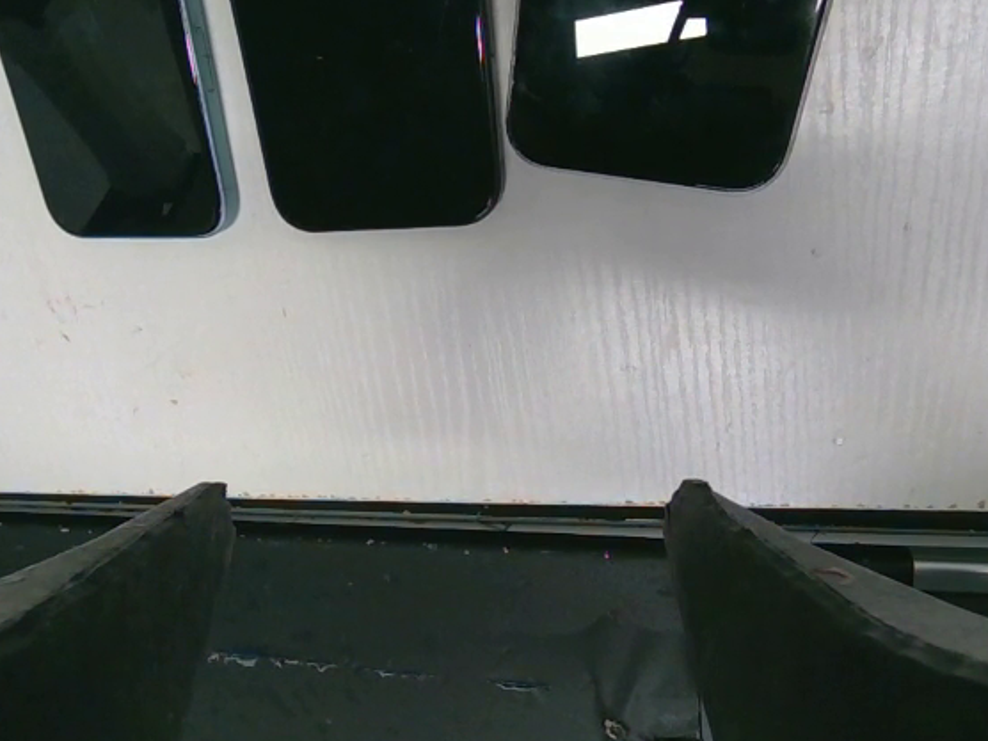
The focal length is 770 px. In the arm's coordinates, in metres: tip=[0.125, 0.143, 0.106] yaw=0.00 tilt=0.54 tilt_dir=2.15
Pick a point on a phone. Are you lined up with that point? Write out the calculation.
Phone: pixel (365, 39)
Where the gripper would land: (550, 334)
Gap right in the image ≈ -0.053 m
Gap up in the image ≈ 0.080 m
Image right, in the arm's axes = (cos(yaw), sin(yaw)) = (cos(0.00), sin(0.00)) = (1.000, 0.000)
Image up, in the arm's axes = (-sin(yaw), cos(yaw)) = (0.000, 1.000)
Move = gap right * image right + gap up * image up = -0.053 * (1.000, 0.000) + 0.080 * (0.000, 1.000) = (-0.053, 0.080) m
Goal = tip + move = (0.125, 0.143) + (-0.053, 0.080) = (0.072, 0.223) m
Length of the move = sqrt((-0.053)^2 + 0.080^2) = 0.096 m
Lined up (within 0.02 m)? 0.096 >= 0.02, so no
